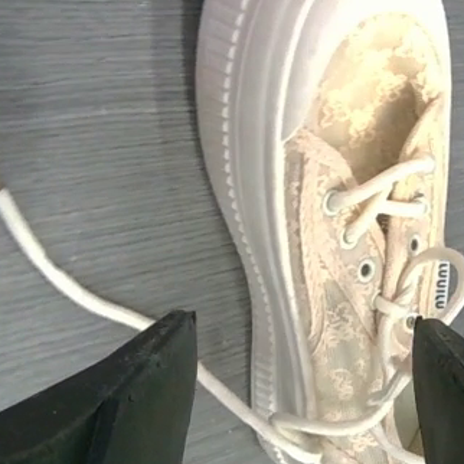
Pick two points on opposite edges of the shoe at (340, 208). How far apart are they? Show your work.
True size ≈ 8.7 cm
Edges: (228, 220), (445, 198)
Apparent size = √((445 - 228)² + (220 - 198)²) = 218 px
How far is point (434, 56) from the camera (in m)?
0.22
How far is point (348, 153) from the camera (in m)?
0.23
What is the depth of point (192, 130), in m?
0.23
